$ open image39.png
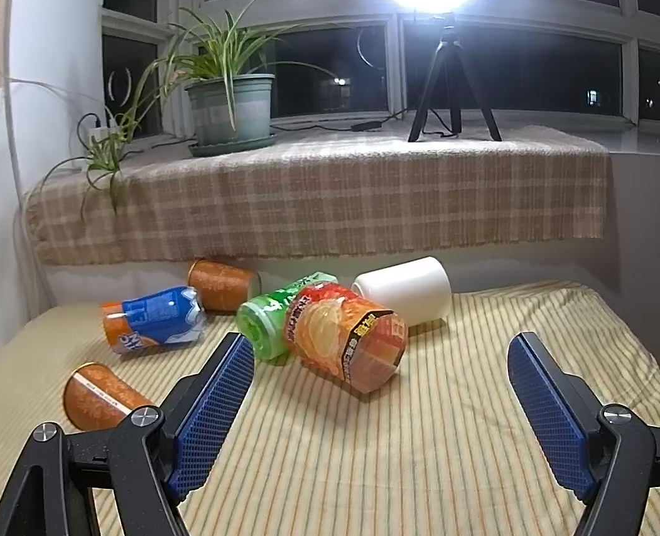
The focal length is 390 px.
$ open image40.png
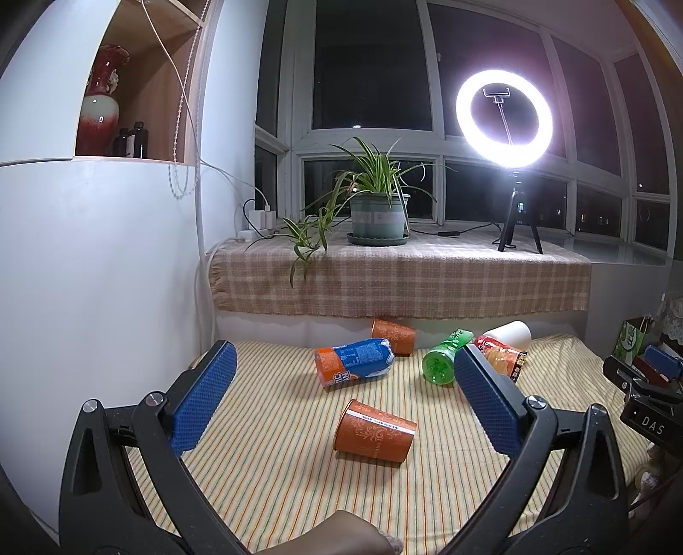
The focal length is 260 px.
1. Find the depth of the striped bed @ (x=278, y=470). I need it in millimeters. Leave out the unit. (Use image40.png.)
234
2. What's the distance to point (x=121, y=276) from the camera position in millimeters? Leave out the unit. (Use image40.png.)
291
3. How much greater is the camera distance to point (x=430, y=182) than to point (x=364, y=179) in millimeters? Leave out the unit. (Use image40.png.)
603
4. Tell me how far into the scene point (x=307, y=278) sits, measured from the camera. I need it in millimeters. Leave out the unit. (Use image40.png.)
506
